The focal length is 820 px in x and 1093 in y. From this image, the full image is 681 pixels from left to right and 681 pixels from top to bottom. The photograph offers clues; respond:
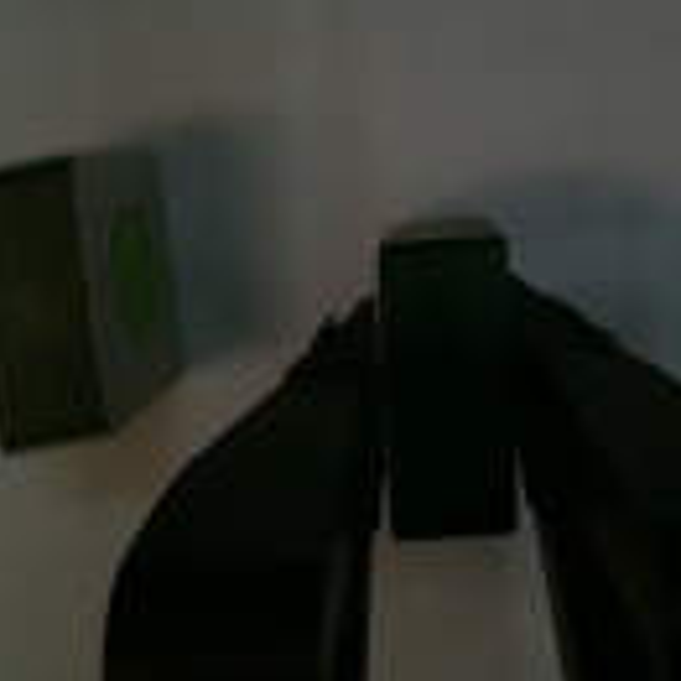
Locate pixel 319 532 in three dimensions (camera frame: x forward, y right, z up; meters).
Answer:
(0.080, -0.002, -0.014)

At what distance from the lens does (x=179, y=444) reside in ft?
0.640

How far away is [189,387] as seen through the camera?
0.193 metres

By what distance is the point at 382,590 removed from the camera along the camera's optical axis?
185 mm

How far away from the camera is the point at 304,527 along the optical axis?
0.081 metres

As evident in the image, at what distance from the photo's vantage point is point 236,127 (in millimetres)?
184

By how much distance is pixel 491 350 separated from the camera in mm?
114

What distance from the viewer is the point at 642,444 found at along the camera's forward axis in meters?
0.088

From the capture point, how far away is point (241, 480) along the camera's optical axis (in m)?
0.089

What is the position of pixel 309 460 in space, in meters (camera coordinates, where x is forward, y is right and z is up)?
(0.092, -0.003, -0.010)

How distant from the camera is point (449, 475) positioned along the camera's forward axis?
11.5 centimetres
